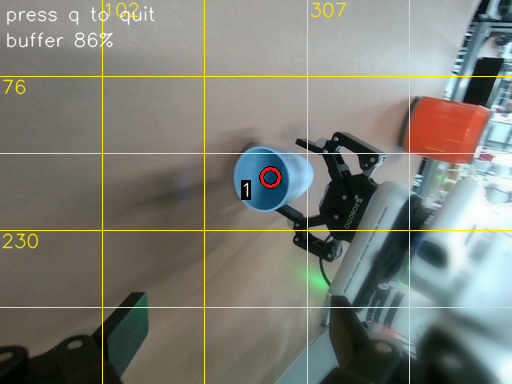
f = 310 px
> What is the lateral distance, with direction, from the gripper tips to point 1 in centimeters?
right 2.7 cm
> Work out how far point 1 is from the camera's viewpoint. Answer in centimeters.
roughly 42.6 cm
